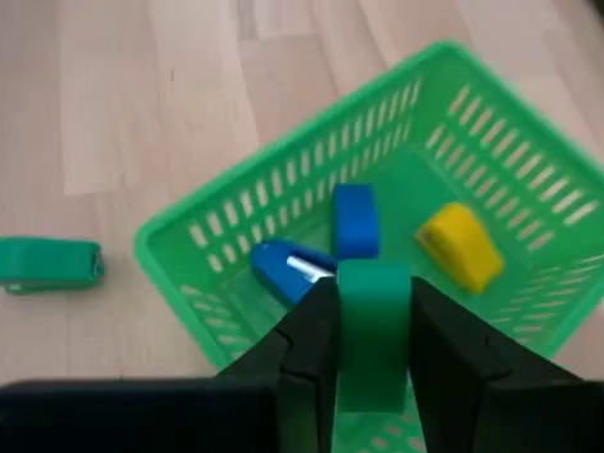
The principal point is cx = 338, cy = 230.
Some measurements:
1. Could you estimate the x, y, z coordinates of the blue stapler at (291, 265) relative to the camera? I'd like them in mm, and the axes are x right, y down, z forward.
-18, 15, 167
